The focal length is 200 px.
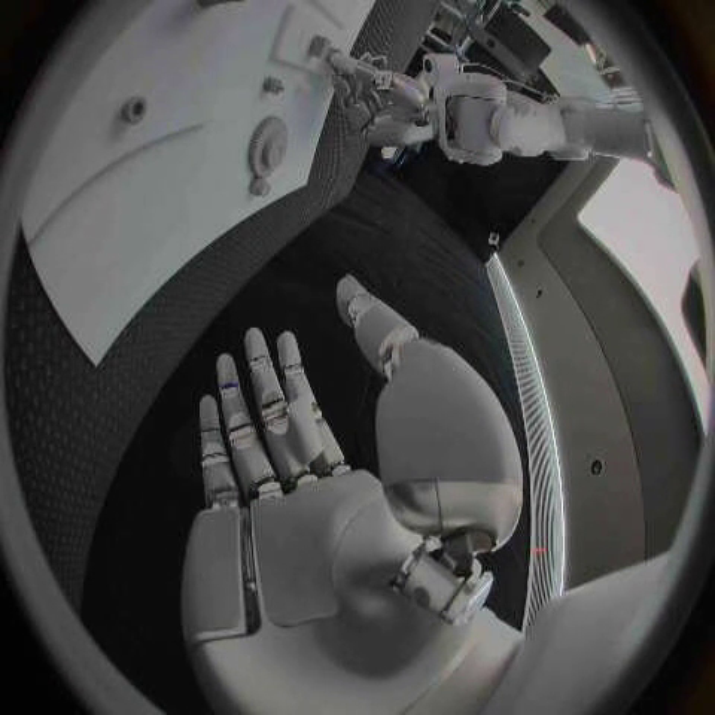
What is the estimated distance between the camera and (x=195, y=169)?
11.0 centimetres

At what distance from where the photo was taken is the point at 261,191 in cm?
19.1

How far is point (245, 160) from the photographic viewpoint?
6.19 inches
